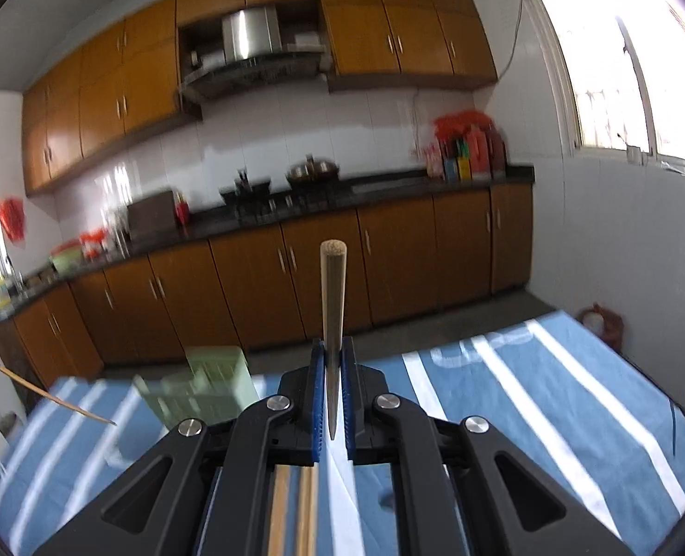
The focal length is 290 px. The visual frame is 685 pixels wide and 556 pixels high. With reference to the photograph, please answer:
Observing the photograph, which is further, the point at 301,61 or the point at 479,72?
the point at 479,72

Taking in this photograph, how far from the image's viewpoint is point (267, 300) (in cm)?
147.2

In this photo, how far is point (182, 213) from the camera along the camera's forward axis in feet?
5.51

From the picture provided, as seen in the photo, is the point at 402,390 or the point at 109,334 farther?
the point at 109,334

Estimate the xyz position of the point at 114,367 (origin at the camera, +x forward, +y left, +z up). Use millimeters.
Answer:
(1480, 1615, -648)

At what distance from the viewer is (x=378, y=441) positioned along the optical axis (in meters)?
0.07

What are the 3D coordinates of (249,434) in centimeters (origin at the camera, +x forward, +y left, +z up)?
(6.3, 2.4, -4.1)

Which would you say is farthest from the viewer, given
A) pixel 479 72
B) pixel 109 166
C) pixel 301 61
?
pixel 109 166

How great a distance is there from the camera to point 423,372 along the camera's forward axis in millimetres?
428

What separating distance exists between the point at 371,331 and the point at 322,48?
5.356ft

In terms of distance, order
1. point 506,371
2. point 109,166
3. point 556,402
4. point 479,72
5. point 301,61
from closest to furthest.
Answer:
point 556,402
point 506,371
point 301,61
point 479,72
point 109,166

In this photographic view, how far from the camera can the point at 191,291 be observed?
4.556 feet

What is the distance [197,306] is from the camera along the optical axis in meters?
1.42

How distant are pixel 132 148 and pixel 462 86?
8.075 feet

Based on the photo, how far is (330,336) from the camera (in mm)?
107

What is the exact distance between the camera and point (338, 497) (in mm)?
247

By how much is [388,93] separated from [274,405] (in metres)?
2.10

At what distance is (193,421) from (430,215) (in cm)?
150.5

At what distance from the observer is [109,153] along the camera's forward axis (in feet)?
4.43

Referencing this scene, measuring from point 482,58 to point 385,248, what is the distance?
1.50 meters

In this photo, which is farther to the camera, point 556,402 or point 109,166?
point 109,166

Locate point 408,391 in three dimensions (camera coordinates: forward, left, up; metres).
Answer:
(0.395, -0.099, -0.169)

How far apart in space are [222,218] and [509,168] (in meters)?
1.90
